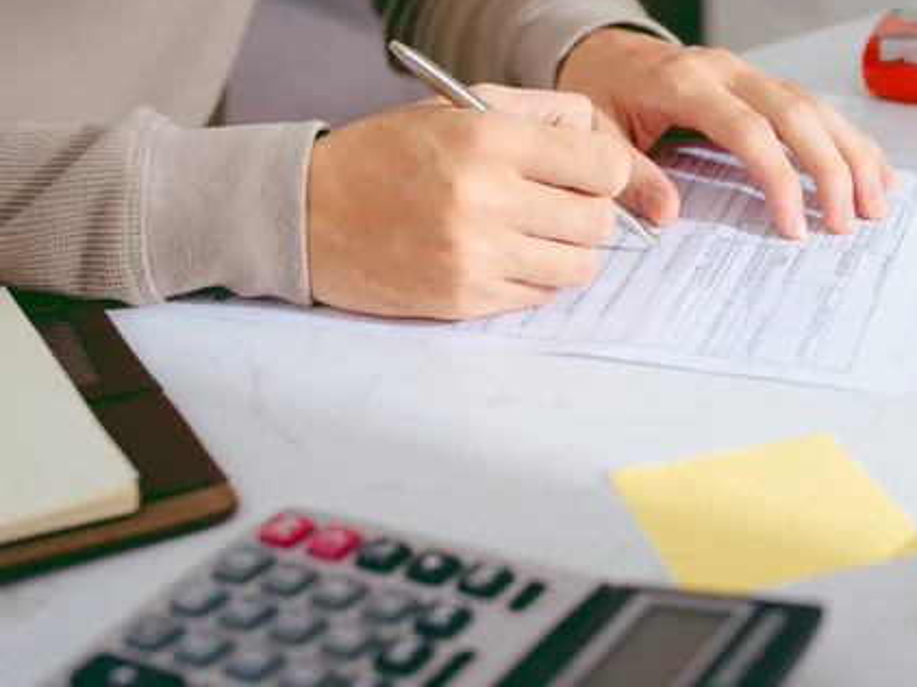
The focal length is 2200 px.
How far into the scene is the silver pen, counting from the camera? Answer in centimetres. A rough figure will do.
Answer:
76
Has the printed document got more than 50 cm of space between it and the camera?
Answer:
yep
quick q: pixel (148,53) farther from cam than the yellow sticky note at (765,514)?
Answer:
yep
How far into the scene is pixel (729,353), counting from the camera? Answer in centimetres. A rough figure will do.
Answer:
68
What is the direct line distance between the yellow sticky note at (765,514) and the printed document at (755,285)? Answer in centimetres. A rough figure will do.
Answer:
13
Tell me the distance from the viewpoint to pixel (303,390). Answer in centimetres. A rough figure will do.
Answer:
67
